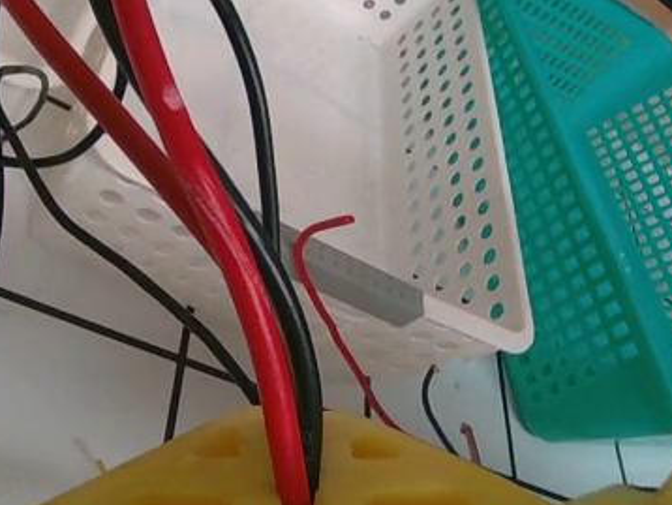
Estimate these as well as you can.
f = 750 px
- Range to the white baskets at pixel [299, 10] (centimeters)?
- 48.0 cm
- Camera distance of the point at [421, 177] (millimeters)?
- 428 mm
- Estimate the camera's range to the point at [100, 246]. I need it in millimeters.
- 284 mm
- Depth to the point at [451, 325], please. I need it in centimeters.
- 29.8 cm
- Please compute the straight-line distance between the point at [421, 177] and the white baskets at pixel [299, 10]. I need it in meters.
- 0.147 m
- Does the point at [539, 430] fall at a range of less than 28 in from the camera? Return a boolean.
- true
